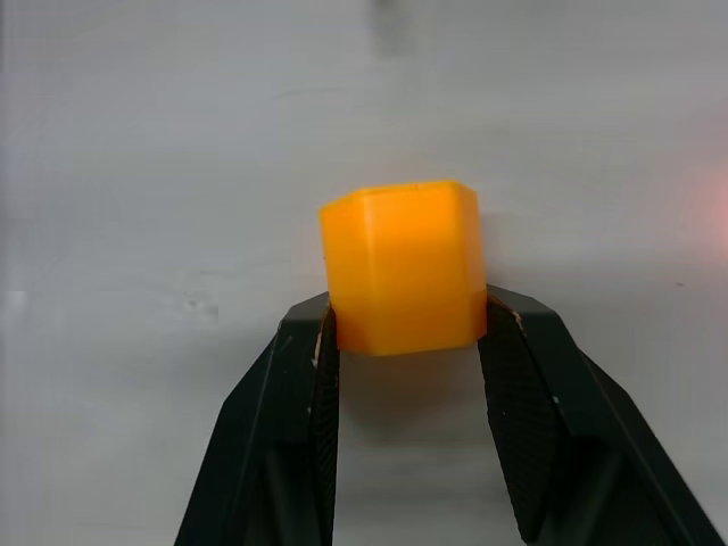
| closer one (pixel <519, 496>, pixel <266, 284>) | pixel <519, 496> |
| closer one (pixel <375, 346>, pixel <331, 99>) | pixel <375, 346> |
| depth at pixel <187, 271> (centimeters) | 10.3 |
